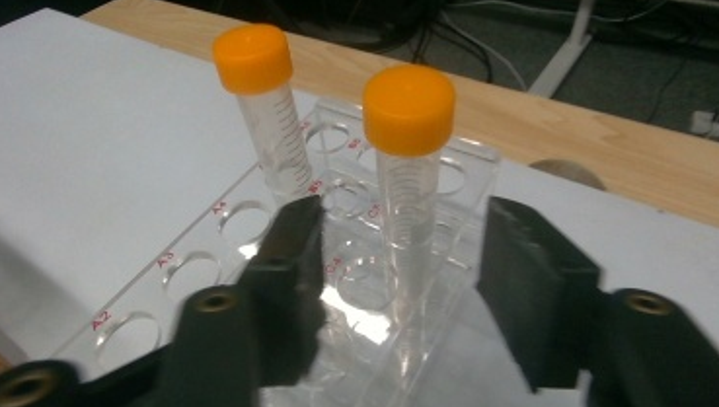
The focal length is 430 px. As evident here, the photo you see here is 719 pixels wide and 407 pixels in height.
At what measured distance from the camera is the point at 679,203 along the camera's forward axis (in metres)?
0.24

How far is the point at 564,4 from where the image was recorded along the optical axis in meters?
1.64

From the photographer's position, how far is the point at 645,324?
6.1 cm

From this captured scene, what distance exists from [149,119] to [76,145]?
0.05 metres

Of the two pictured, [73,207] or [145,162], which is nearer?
[73,207]

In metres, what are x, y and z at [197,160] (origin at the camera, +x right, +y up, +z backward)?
(-0.104, 0.028, -0.273)

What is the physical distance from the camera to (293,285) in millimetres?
73

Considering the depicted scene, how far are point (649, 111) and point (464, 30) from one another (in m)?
0.71

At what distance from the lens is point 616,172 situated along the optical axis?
0.26 metres

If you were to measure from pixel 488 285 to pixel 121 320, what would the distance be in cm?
10.1

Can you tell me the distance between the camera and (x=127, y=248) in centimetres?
23.0

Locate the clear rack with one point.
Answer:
(359, 326)

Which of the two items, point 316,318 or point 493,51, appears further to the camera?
point 493,51

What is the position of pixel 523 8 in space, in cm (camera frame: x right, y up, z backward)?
(65.3, 77.8, -168.5)

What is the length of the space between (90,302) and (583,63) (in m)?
1.57

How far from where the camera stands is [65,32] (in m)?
0.42

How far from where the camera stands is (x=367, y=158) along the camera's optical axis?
156 millimetres

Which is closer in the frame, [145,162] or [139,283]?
[139,283]
